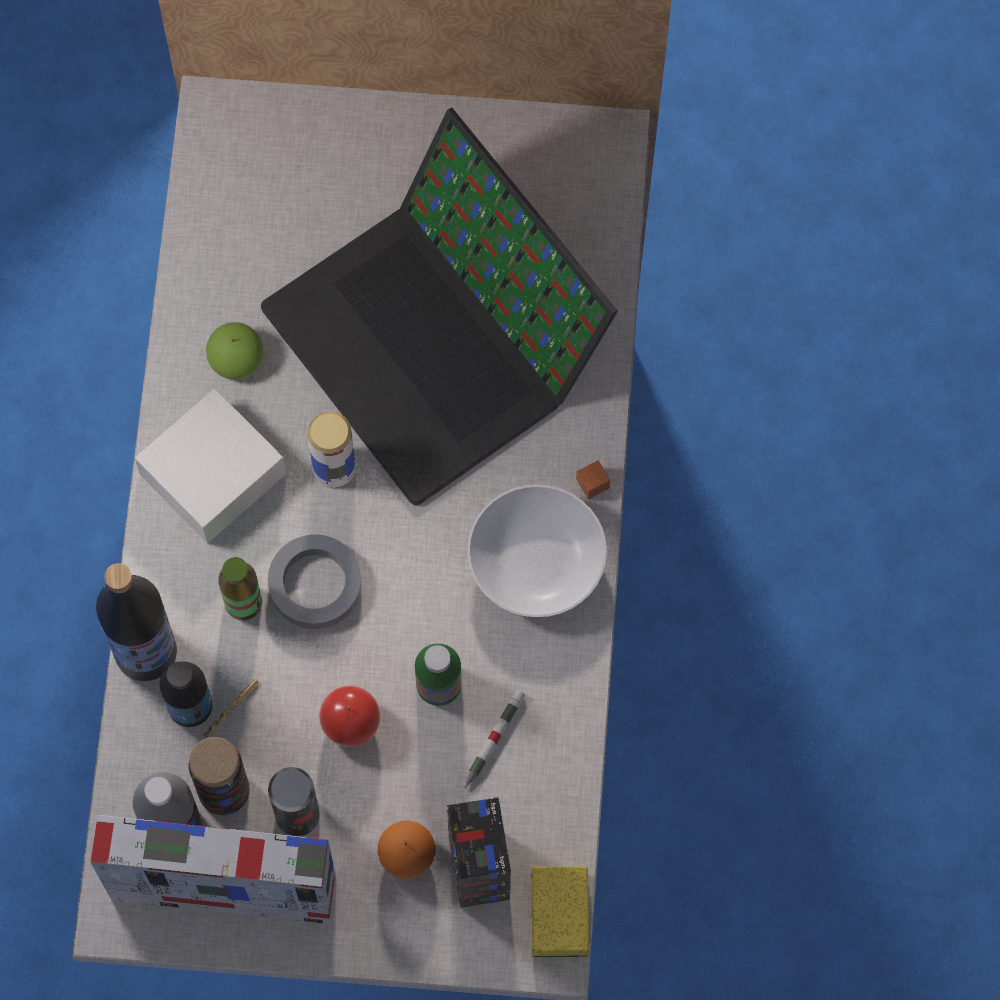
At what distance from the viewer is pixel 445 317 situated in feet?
12.98

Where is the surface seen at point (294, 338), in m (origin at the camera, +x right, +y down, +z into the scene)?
(-0.256, -0.202, 3.949)

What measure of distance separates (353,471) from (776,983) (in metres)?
1.15

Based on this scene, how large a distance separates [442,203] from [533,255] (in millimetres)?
167

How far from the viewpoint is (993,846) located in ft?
15.17

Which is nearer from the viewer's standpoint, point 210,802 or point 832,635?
point 210,802

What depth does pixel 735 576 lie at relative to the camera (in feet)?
15.61

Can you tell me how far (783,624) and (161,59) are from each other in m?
1.34

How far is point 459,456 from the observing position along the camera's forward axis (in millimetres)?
3899

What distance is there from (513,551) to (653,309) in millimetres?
1112

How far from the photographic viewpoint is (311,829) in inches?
147.52

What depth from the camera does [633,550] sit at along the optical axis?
477.0cm

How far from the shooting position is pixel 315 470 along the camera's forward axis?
386.5 centimetres

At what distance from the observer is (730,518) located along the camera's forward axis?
4787 millimetres

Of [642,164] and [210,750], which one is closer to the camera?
[210,750]

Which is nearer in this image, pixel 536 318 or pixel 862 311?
pixel 536 318

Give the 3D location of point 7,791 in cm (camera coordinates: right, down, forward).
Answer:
(-72.3, 42.8, 464.7)
